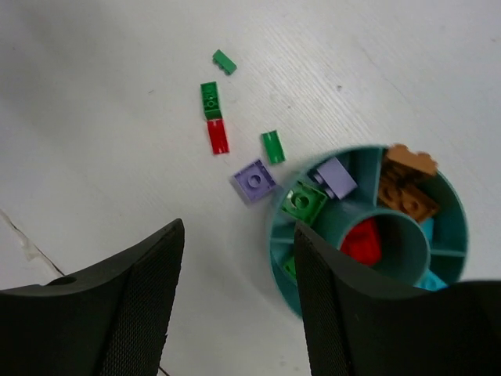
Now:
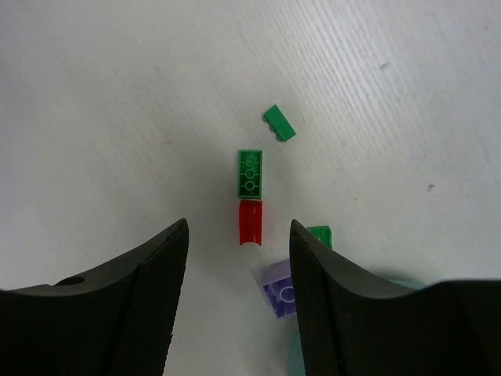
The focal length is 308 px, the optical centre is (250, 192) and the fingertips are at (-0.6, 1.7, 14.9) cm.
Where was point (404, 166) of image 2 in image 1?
[316, 76]
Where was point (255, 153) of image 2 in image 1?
[212, 84]
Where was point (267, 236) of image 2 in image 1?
[232, 147]
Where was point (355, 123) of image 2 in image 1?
[276, 53]
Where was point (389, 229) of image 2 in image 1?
[319, 124]
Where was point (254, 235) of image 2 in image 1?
[222, 146]
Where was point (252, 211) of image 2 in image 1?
[216, 124]
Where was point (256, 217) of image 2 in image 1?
[221, 131]
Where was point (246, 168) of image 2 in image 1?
[207, 95]
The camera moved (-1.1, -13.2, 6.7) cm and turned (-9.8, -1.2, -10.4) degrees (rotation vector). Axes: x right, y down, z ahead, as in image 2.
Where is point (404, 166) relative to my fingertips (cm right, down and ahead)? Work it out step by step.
In image 1: (316, 76)
Lens distortion: small
Corrected for the turn = (316, 76) rotated by (9.8, 1.2, 10.4) degrees = (355, 27)
Parallax in y = 27 - 166 = -139 px
Pixels from centre = 27 - 192 = -165 px
Depth = (focal length · move down - pixels from centre · move ahead) / parallax = (308 · (-13.2) - (-165) · 6.7) / (-139) = (-4065.6 - (-1105.5)) / (-139) = -2960.1 / (-139) = 21.3 cm
Right of the camera = (x - centre x) · depth / focal length = (404 - 250) · 21.3 / 308 = 10.7 cm
Down from the camera = (y - centre y) · depth / focal length = (166 - 192) · 21.3 / 308 = -1.8 cm
From the fingertips = (right, down, depth) - fingertips = (10.7, -1.8, 21.3) - (-0.6, 1.7, 14.9) = (11.3, -3.5, 6.4) cm
Would the fingertips close on that exact spot? no
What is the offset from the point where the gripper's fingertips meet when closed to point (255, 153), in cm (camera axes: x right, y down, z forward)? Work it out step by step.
In image 1: (212, 84)
Lens distortion: small
Corrected for the turn = (212, 84) rotated by (9.8, 1.2, 10.4) degrees = (242, 16)
Parallax in y = 16 - 153 = -137 px
Pixels from centre = 16 - 192 = -176 px
Depth = (focal length · move down - pixels from centre · move ahead) / parallax = (308 · (-13.2) - (-176) · 6.7) / (-137) = (-4065.6 - (-1179.2)) / (-137) = -2886.4 / (-137) = 21.1 cm
Right of the camera = (x - centre x) · depth / focal length = (255 - 250) · 21.1 / 308 = 0.3 cm
Down from the camera = (y - centre y) · depth / focal length = (153 - 192) · 21.1 / 308 = -2.7 cm
From the fingertips = (right, down, depth) - fingertips = (0.3, -2.7, 21.1) - (-0.6, 1.7, 14.9) = (0.9, -4.4, 6.2) cm
Would the fingertips close on that exact spot? no
